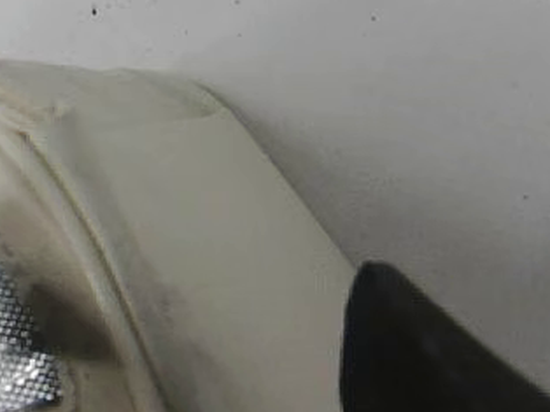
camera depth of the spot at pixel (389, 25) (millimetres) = 230
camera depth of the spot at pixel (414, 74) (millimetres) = 230
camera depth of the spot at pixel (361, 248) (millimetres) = 240
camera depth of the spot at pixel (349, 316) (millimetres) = 119
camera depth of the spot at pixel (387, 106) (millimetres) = 233
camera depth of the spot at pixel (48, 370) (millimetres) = 133
